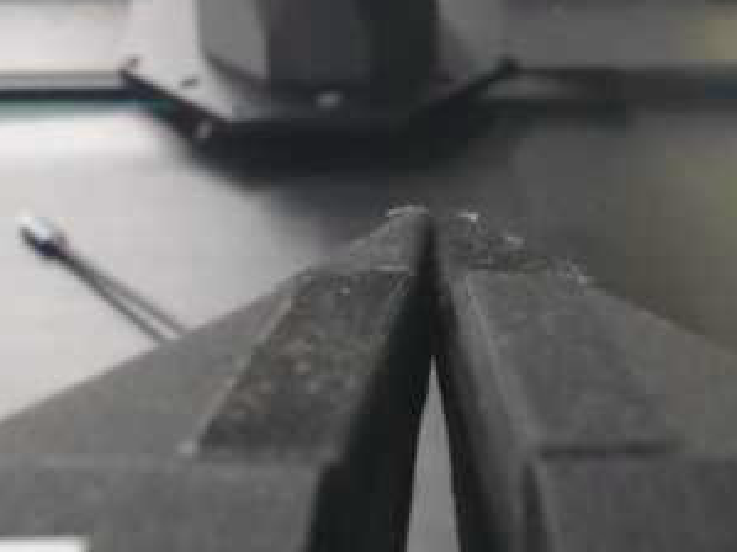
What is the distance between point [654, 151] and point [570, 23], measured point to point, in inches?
4.5 inches.
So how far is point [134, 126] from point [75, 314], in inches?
5.0 inches.
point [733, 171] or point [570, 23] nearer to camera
Point [733, 171].
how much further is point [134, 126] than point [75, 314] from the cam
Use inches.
4.2 inches.
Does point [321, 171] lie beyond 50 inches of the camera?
No.
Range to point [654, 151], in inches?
24.8 inches.
